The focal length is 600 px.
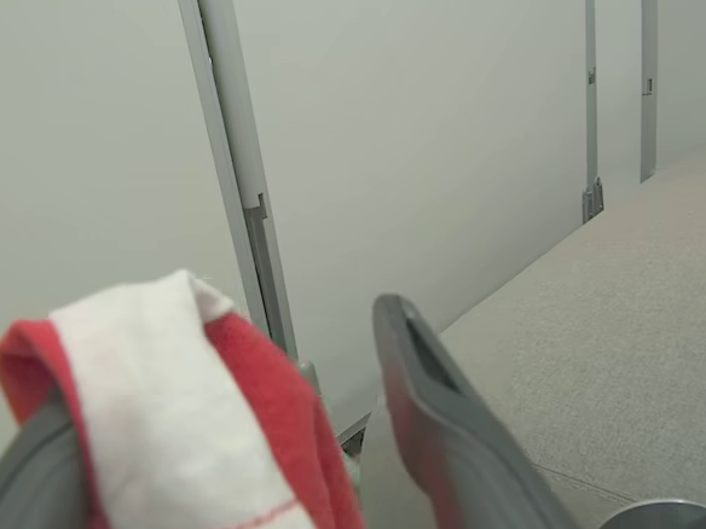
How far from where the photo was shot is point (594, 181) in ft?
5.332

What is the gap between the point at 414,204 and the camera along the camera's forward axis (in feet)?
3.349

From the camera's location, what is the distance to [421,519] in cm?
54.3

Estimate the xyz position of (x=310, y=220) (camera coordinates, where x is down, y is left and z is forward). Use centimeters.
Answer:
(-6.2, 6.2, 83.5)

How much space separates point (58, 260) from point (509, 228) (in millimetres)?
965

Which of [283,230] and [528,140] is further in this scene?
[528,140]

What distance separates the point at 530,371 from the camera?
1.833 ft

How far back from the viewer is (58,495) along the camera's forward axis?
0.221ft

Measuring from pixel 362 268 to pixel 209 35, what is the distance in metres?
0.419

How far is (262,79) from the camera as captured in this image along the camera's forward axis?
73.7 centimetres

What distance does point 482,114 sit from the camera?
1154 millimetres

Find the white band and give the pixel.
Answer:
(185, 458)

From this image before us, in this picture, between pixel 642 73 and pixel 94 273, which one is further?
pixel 642 73

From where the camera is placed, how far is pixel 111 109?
1.923 feet

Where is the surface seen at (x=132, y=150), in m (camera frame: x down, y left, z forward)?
(-0.123, 0.235, 0.609)

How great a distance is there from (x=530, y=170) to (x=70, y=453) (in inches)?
52.89

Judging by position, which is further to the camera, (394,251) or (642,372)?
(394,251)

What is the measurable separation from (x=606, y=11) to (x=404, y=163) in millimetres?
824
